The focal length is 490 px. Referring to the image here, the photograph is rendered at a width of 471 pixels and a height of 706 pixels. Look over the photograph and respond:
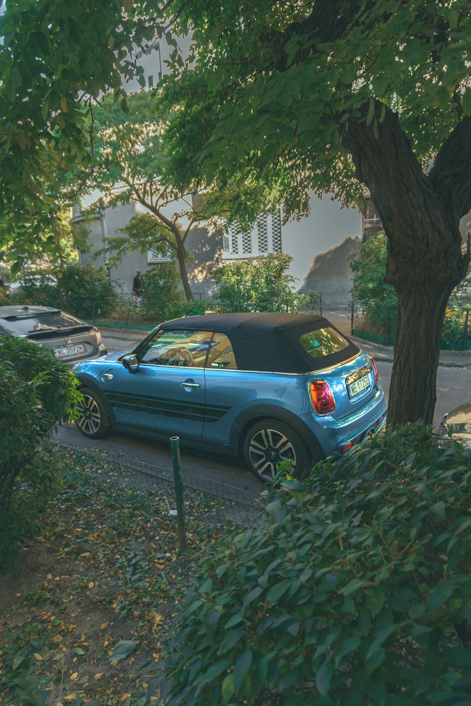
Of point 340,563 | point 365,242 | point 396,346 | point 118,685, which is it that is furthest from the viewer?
point 365,242

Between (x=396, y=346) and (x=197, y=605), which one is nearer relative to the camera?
(x=197, y=605)

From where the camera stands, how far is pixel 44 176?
4152mm

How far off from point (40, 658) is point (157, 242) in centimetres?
1672

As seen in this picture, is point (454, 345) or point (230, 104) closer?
point (230, 104)

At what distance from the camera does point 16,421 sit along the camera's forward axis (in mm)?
3494

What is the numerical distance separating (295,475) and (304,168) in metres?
4.93

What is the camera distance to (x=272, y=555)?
163 cm

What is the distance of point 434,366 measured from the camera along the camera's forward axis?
4.91m

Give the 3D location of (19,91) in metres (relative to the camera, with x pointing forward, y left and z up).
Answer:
(3.47, 1.53, 1.85)

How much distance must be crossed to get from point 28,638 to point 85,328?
622cm

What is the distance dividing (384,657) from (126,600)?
2661mm

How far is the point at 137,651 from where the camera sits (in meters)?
2.95

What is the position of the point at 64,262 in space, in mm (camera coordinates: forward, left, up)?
(4887, 1696, 901)

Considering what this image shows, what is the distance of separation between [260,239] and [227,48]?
15.4 metres

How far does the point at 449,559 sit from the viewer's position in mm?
1323

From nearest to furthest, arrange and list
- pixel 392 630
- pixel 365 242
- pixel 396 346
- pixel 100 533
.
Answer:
pixel 392 630 → pixel 100 533 → pixel 396 346 → pixel 365 242

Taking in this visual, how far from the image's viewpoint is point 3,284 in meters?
20.3

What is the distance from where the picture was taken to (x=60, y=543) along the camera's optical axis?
412 cm

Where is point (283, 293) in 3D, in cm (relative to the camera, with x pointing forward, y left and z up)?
(1570, -153, 189)

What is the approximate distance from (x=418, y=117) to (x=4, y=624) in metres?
7.18

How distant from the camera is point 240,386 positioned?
203 inches

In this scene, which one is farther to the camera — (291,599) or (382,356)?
(382,356)
